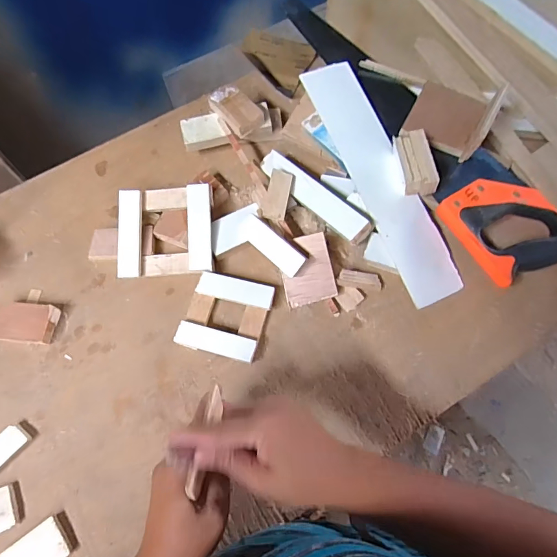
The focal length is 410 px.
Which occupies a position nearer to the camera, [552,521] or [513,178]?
[552,521]

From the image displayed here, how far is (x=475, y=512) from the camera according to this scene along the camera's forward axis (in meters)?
0.314

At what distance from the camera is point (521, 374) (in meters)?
1.176

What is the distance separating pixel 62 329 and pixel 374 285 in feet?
1.225

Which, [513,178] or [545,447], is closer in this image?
[513,178]

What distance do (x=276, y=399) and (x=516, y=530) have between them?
0.201 metres

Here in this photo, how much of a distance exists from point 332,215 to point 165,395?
0.929ft

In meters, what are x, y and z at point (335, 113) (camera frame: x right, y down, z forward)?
(0.072, -0.208, 0.517)

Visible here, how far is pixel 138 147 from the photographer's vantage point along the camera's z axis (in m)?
0.568

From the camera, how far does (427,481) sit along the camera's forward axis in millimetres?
328

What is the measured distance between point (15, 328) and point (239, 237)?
27.5 cm

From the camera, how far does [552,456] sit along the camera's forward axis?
3.679ft

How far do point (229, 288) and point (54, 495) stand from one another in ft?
0.920

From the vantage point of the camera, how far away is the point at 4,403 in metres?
0.454

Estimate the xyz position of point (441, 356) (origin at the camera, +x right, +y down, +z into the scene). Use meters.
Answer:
(0.188, 0.090, 0.472)

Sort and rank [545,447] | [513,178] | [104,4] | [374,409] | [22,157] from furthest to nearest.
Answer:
[545,447], [22,157], [104,4], [513,178], [374,409]

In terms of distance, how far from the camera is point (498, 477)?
1.118 meters

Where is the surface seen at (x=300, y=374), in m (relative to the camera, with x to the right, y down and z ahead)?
(0.025, 0.109, 0.463)

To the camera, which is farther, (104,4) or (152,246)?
(104,4)

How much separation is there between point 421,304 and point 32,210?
507 mm

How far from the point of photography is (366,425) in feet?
1.454

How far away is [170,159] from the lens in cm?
56.3

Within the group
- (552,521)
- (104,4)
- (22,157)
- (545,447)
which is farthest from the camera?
(545,447)
